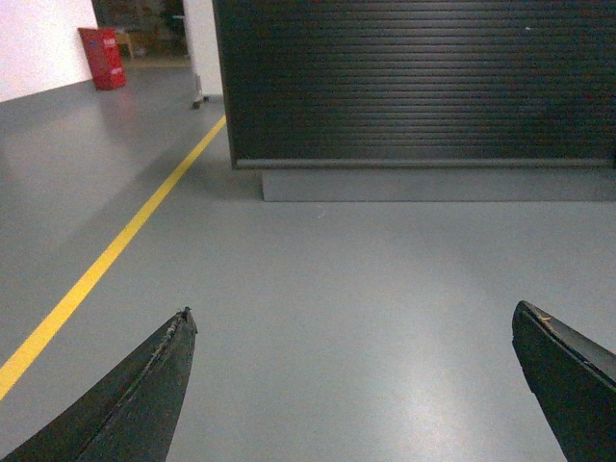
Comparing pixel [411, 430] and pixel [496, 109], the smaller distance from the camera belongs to pixel [411, 430].
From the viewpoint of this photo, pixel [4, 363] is 78.9 cm away.
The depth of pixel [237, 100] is 135.6 cm.
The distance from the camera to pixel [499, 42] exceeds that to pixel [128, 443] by 110.7 cm.
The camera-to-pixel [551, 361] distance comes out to 8.4 cm.
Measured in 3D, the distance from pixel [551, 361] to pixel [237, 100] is 141.1 cm.
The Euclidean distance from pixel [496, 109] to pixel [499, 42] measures 20.0 cm.
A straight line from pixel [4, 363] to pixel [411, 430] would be 81.8 cm long.
